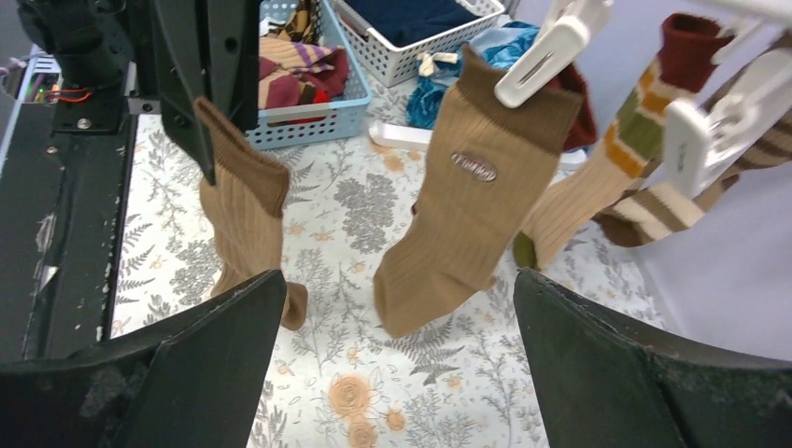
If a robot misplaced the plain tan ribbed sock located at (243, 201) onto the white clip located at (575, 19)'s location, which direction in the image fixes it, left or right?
left
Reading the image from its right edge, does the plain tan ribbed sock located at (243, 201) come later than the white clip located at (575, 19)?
yes
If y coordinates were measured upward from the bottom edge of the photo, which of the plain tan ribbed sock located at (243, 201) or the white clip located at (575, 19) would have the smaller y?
the plain tan ribbed sock
